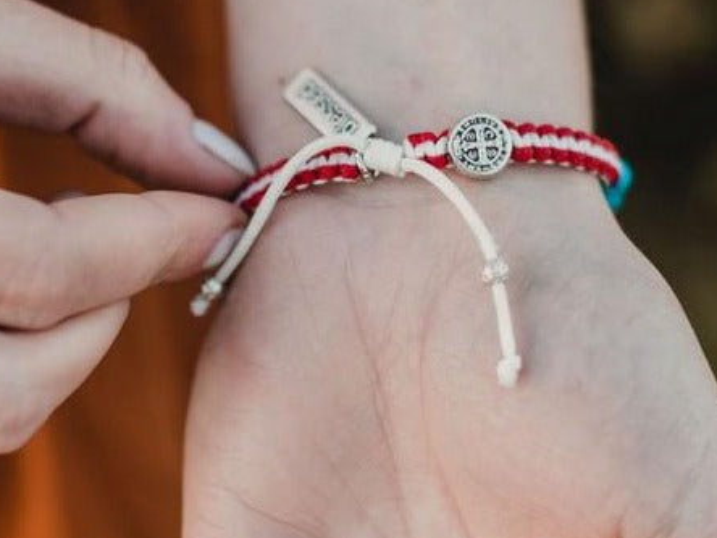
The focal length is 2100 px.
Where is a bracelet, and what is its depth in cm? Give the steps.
Pixel: (427, 163)
Opposite edges: (255, 176), (630, 183)
Size in pixels = sqrt((630 - 255)**2 + (183 - 176)**2) = 375 px
Actual size ~ 5.8 cm
Depth = focal length * actual size / size in pixels = 2100 * 5.8 / 375 = 32.5 cm
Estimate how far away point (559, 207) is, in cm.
32.4
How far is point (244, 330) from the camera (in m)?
0.327
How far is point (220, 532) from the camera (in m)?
0.315
